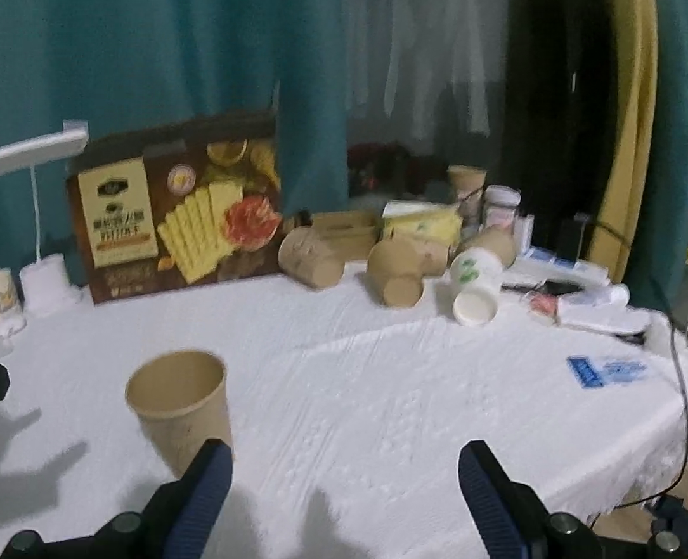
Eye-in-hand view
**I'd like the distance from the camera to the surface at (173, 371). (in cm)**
26.7 centimeters.

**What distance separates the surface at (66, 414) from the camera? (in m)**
0.307 meters.

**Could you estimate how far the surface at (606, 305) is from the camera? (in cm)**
45.9 centimeters.

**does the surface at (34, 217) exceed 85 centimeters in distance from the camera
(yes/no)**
No.

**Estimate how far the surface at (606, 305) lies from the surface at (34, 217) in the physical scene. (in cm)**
95.4 centimeters.

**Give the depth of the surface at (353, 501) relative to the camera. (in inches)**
9.4 inches.

